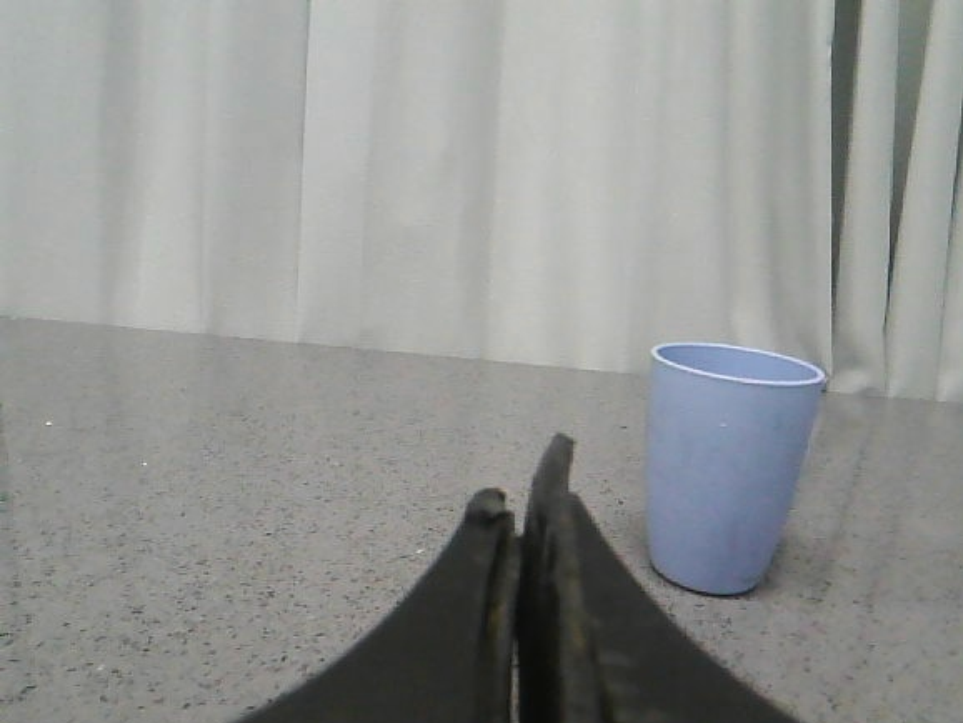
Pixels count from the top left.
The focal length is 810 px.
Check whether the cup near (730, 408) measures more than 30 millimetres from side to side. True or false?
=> true
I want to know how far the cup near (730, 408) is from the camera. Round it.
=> 14 inches
